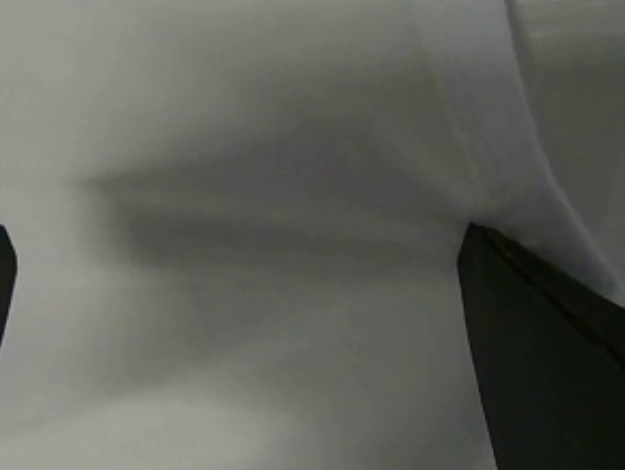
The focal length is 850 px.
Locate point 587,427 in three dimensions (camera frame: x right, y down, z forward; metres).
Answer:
(0.031, 0.021, 0.098)

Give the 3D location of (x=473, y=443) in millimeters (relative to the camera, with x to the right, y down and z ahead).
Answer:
(32, 41, 176)

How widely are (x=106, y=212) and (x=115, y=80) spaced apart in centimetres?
3.1

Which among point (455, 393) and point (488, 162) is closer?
point (488, 162)

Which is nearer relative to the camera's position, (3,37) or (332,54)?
(332,54)

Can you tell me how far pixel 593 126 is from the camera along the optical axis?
0.444ft

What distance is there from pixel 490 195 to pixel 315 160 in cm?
3.2

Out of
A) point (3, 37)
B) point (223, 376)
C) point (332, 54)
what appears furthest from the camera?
point (223, 376)

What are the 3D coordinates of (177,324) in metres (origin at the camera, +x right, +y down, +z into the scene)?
(-0.030, 0.019, 0.186)

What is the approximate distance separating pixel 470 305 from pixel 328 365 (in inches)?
1.50

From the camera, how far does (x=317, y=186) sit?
157 millimetres

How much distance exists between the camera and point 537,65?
13.3cm

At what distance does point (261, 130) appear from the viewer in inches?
6.12

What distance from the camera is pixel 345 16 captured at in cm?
13.9

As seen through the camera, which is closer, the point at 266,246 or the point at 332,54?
the point at 332,54

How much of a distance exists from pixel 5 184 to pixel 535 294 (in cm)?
12.0

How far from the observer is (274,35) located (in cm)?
14.5

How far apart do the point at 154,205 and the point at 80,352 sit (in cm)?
5.0

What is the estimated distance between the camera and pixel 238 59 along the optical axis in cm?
14.9

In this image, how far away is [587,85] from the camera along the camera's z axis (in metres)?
0.132

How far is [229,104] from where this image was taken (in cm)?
15.5

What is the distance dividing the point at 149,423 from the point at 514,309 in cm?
11.1

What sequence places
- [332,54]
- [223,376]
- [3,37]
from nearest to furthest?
[332,54], [3,37], [223,376]
